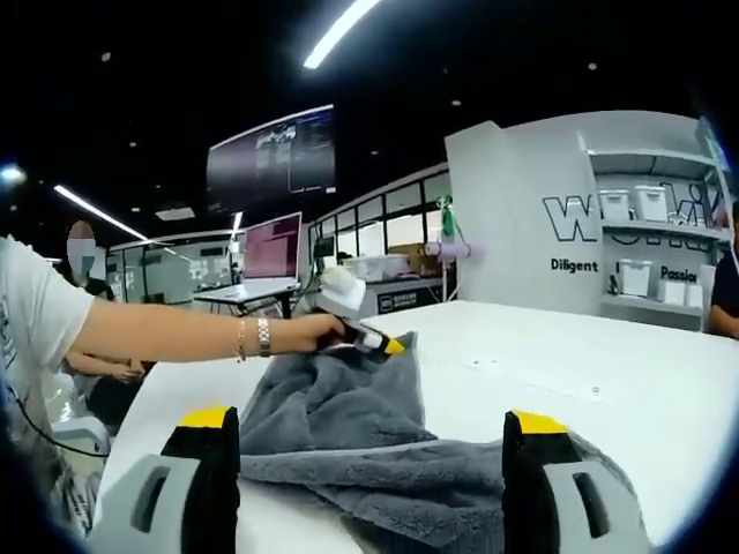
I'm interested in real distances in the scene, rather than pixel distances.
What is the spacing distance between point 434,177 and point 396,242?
144.1 centimetres

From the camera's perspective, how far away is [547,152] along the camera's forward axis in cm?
171.3

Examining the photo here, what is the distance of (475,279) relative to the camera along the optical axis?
2663 millimetres

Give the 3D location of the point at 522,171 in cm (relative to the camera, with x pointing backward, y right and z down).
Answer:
(-199.7, 162.5, -136.5)

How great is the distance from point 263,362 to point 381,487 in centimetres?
38.1

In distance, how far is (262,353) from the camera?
324 millimetres

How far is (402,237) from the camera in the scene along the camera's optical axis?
4331 mm

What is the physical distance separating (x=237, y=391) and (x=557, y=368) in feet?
1.78

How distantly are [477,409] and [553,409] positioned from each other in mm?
108

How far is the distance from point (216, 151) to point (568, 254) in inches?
111.80

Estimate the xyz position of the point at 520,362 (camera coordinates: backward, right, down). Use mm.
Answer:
(-378, 273, 120)

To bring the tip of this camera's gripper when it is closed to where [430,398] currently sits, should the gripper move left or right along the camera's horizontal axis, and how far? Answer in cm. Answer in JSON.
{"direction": "right", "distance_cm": 6.9}

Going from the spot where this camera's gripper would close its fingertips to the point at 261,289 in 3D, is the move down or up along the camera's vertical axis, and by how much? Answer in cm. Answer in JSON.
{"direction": "up", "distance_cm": 8.3}

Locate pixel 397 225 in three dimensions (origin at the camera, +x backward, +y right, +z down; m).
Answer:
(-4.379, 0.488, -1.343)

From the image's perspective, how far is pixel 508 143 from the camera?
79.19 inches

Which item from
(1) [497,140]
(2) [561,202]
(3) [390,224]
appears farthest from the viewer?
(3) [390,224]

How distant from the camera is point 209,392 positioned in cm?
31.4

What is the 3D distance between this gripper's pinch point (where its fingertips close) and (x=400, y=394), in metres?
0.18

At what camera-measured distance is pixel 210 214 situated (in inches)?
32.44

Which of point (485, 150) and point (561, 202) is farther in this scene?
point (485, 150)

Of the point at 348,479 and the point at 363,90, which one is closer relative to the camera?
the point at 348,479

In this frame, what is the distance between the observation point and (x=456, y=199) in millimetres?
2673

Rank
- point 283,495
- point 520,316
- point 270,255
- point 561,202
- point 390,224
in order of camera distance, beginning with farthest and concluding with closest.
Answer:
point 390,224 → point 561,202 → point 270,255 → point 520,316 → point 283,495

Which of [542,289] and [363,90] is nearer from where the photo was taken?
[363,90]

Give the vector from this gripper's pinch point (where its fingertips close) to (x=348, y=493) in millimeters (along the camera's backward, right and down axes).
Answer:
(-15, -29, 95)

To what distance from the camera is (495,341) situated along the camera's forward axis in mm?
509

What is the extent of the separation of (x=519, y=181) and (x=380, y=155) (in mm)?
2088
